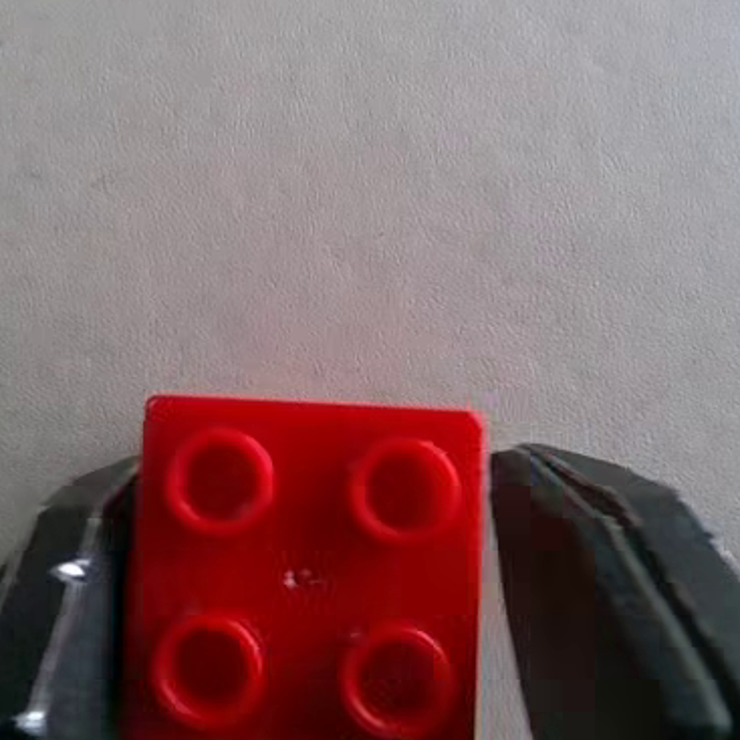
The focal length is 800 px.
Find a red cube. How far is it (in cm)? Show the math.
Location: (301, 595)
Opposite edges: (129, 568), (479, 587)
Apparent size = sqrt((479 - 129)^2 + (587 - 568)^2) = 351 px
True size ≈ 3.4 cm
Depth = focal length * true size / apparent size = 800 * 3.4 / 351 = 7.7 cm
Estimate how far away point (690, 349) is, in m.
0.111
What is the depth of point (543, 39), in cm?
11.9
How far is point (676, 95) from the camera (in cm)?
11.7
